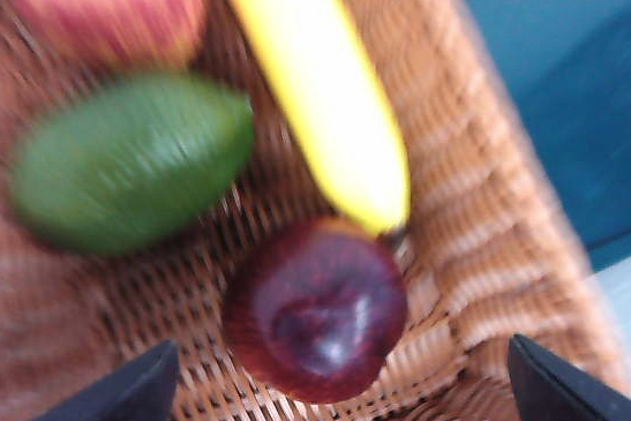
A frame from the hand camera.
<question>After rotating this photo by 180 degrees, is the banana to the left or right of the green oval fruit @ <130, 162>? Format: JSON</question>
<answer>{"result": "left"}</answer>
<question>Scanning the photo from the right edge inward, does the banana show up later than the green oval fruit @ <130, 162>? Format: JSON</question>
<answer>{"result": "no"}</answer>
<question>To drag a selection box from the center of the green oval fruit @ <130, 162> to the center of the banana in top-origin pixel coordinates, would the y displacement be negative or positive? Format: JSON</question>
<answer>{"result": "negative"}</answer>
